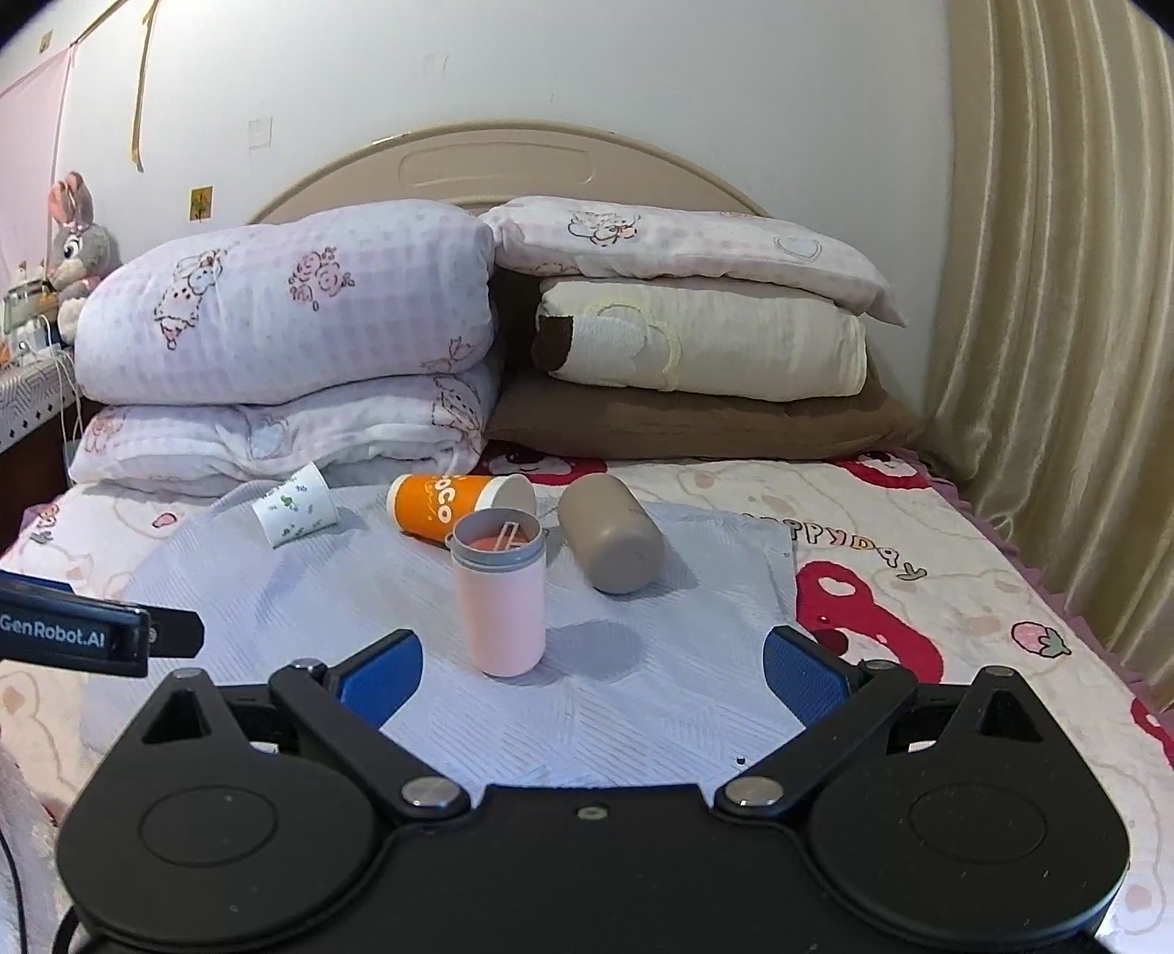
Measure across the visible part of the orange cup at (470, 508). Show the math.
Actual span: about 15.2 cm
Edges: (387, 509), (536, 508)
Span in pixels = sqrt((536 - 387)^2 + (509 - 508)^2) = 149 px
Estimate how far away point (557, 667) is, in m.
0.396
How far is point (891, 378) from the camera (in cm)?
124.9
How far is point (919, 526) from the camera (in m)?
0.647
